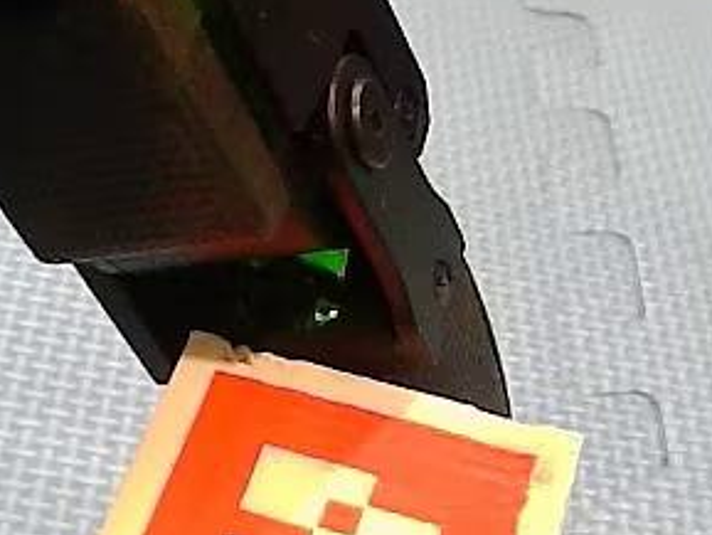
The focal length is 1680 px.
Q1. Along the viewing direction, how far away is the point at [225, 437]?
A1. 12.2 centimetres

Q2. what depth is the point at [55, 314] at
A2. 29.9 centimetres

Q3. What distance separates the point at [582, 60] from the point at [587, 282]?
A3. 11.5 centimetres

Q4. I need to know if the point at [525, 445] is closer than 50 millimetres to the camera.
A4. no

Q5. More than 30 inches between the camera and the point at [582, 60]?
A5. no

